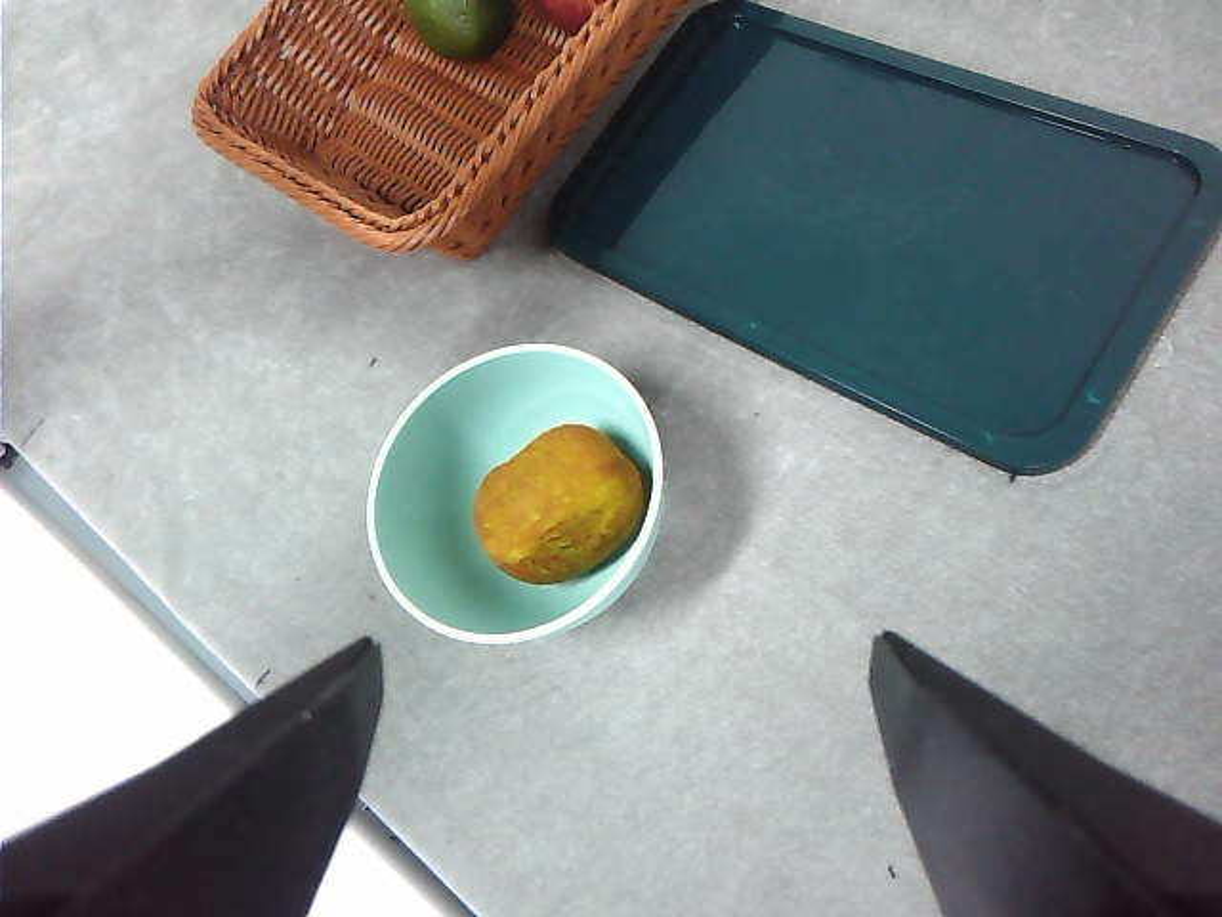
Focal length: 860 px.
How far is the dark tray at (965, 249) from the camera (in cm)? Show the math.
Actual span ≈ 26.9 cm
Edges: (641, 85), (1156, 331)
Apparent span = √((1156 - 641)² + (331 - 85)²) = 571 px
Depth = focal length · actual span / apparent span = 860 · 26.9 / 571 = 40.5 cm
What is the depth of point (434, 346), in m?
0.433
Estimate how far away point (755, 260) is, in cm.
39.6
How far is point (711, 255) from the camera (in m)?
0.404
